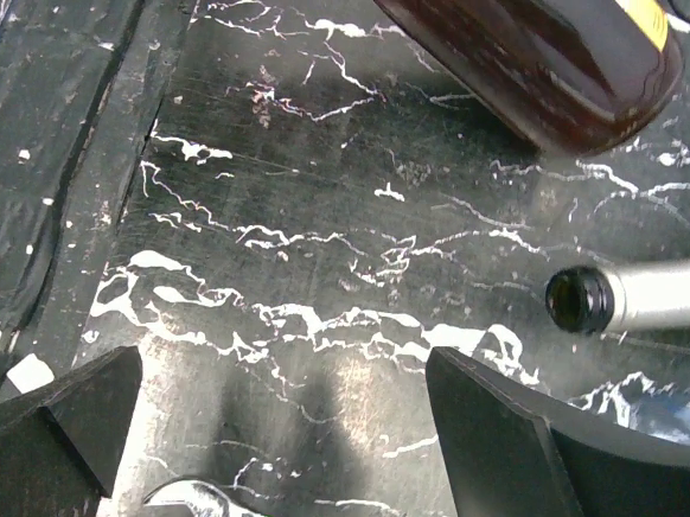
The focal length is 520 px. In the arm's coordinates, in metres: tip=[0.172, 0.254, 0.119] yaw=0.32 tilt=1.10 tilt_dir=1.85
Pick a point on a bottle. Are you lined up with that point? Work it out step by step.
Bottle: at (569, 64)
Going straight down, the gripper lands at: (264, 377)
Offset right in the image ~ 0.127 m
Offset up in the image ~ 0.128 m
Image right, in the arm's axes = (cos(yaw), sin(yaw)) = (cos(0.32), sin(0.32)) = (0.949, 0.315)
Image up, in the arm's axes = (-sin(yaw), cos(yaw)) = (-0.315, 0.949)
Move = offset right * image right + offset up * image up = 0.127 * (0.949, 0.315) + 0.128 * (-0.315, 0.949) = (0.080, 0.161) m
Target = tip + move = (0.172, 0.254) + (0.080, 0.161) = (0.252, 0.415) m
Distance to move = sqrt(0.080**2 + 0.161**2) = 0.180 m
Lined up (within 0.02 m)? 0.180 >= 0.02, so no
